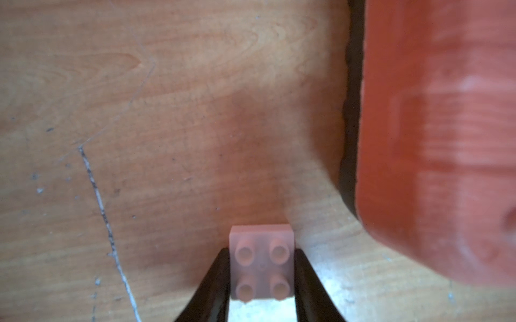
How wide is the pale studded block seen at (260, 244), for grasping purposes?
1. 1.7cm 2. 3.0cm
2
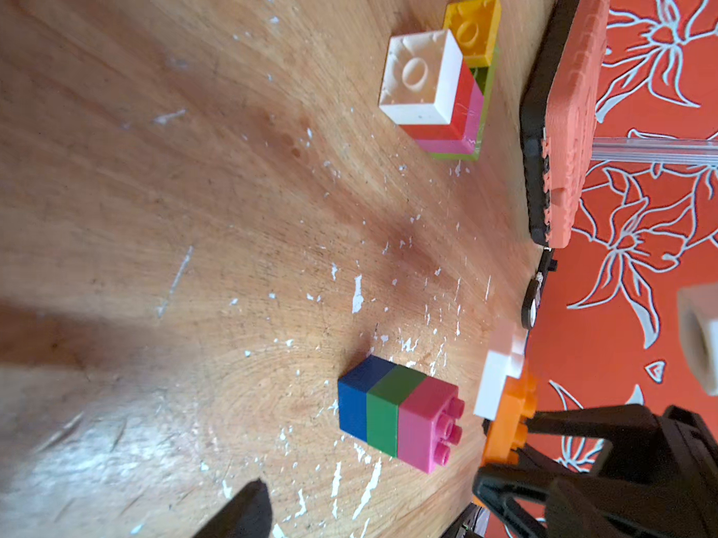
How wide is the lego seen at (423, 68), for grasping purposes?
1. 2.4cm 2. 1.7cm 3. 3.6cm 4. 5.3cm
3
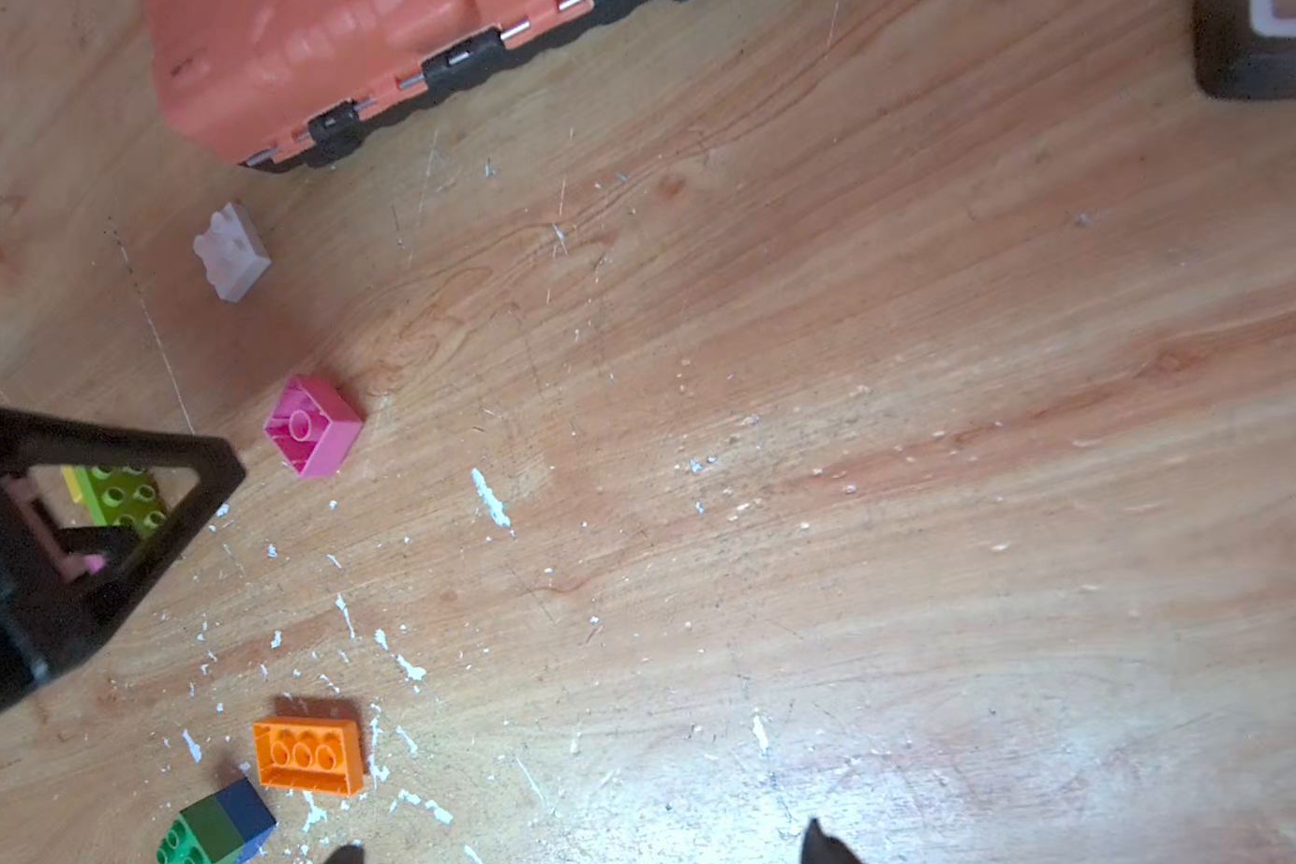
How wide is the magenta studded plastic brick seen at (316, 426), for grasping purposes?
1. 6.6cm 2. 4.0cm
2
